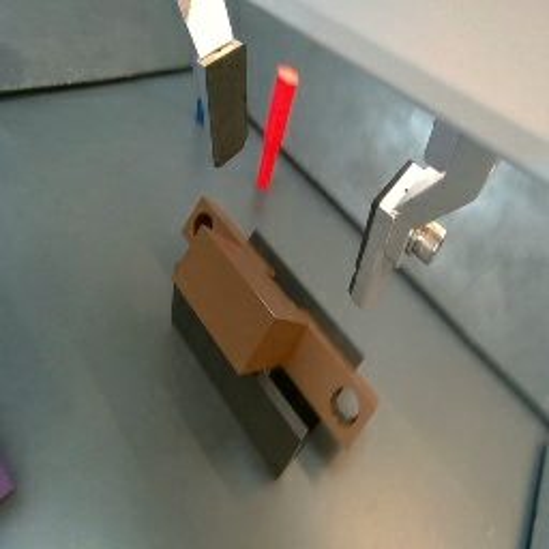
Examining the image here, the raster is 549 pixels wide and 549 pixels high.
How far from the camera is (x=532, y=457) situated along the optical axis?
0.29 m

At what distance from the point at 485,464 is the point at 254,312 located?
23.4 centimetres

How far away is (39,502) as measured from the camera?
18.1 cm

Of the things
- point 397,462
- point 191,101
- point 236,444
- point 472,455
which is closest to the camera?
point 236,444

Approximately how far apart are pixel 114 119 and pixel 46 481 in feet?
1.00

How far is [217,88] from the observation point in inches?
5.64

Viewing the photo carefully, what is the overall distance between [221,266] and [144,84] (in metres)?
0.35

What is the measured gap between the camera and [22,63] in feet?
1.16

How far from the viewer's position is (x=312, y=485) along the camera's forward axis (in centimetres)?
22.6

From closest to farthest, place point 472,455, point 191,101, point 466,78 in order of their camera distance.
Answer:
point 466,78, point 472,455, point 191,101

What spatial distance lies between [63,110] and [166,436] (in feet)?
1.01

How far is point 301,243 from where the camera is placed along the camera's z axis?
1.172ft

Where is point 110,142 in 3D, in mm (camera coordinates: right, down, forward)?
(-170, -109, 360)

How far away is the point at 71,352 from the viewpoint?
229mm

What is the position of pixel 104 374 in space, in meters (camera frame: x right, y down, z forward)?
(-0.112, 0.050, 0.227)

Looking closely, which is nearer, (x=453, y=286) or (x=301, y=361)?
(x=301, y=361)

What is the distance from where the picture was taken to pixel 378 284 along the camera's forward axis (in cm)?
12.6

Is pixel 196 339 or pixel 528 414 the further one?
pixel 528 414

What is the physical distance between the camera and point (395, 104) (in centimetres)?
39.8

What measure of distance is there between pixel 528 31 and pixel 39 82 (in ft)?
1.46

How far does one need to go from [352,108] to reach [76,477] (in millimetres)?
394

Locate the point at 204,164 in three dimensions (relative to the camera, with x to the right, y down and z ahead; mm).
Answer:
(-73, -97, 386)
